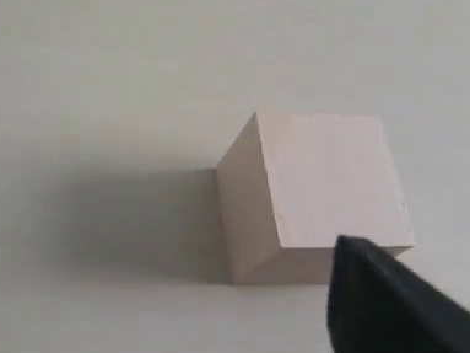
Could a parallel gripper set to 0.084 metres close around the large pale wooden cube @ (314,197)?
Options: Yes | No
No
